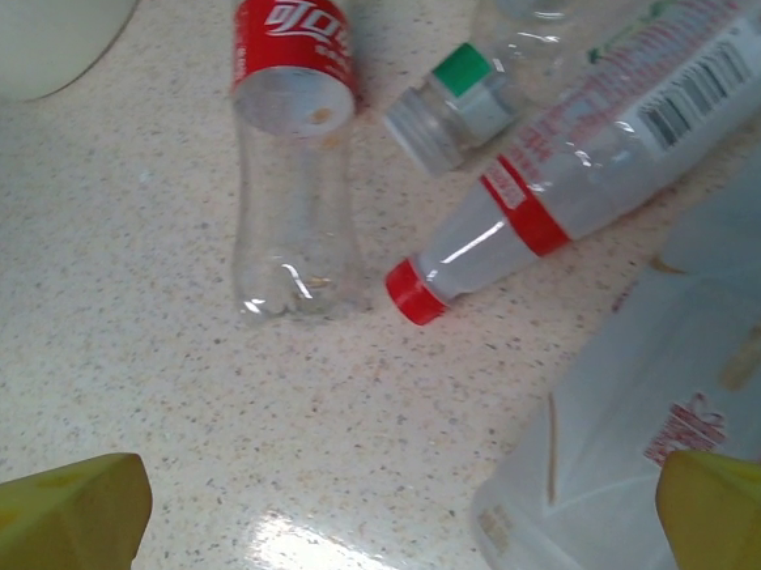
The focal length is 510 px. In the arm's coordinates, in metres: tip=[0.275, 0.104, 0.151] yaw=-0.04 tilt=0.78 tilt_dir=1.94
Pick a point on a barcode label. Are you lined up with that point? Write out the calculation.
Barcode label: pixel (681, 103)
Where the gripper would land, going straight down: (522, 442)
Gap right in the picture: about 0.071 m
Gap up in the picture: about 0.113 m
Picture right, in the arm's axes = (cos(yaw), sin(yaw)) = (cos(-0.04), sin(-0.04)) = (0.999, -0.040)
Picture up, in the arm's axes = (-sin(yaw), cos(yaw)) = (0.040, 0.999)
Move = gap right * picture right + gap up * picture up = 0.071 * (0.999, -0.040) + 0.113 * (0.040, 0.999) = (0.075, 0.110) m
Goal = tip + move = (0.275, 0.104) + (0.075, 0.110) = (0.350, 0.214) m
Distance to move = sqrt(0.075^2 + 0.110^2) = 0.133 m
Lined up (within 0.02 m)? 0.133 >= 0.02, so no
